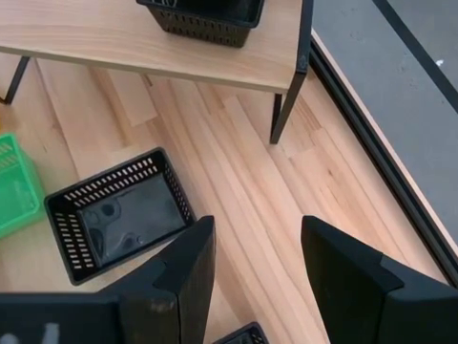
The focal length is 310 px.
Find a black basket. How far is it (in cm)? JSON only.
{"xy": [122, 210], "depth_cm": 41.8}
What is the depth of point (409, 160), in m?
1.362
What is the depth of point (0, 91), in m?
0.460
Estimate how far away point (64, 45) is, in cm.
31.8
